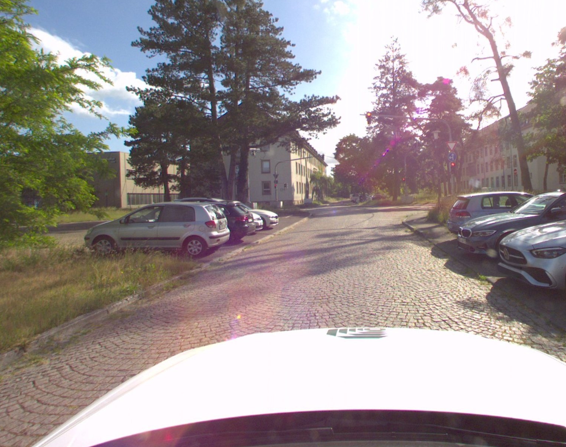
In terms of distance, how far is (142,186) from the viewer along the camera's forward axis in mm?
54686

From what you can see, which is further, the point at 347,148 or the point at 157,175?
the point at 347,148

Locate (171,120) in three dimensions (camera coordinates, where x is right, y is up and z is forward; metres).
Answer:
(-8.13, 7.74, 28.92)

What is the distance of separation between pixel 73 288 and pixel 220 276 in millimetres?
2459

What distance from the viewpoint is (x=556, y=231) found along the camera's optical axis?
491 centimetres

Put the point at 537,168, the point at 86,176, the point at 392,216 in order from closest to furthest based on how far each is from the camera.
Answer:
the point at 86,176
the point at 392,216
the point at 537,168

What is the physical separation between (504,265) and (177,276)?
630 centimetres

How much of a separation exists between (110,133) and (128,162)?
5029cm

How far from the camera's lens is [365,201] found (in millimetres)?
53234

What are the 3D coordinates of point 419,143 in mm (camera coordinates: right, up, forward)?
(17229, 9794, 42413)

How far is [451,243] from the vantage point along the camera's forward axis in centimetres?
1037

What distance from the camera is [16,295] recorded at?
7.15 meters

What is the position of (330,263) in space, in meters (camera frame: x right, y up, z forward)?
(1.12, -0.88, 8.23)

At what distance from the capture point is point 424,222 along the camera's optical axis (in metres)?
16.8

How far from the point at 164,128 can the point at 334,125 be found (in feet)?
42.0

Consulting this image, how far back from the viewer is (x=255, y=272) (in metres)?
8.06

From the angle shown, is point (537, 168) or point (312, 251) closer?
point (312, 251)

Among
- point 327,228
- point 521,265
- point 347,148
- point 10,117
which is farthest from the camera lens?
point 347,148

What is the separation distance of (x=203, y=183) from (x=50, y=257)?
176ft

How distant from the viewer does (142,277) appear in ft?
25.1

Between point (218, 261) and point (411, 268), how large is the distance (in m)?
5.18

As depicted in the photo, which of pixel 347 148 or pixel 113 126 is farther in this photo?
pixel 347 148

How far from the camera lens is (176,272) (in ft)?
27.6
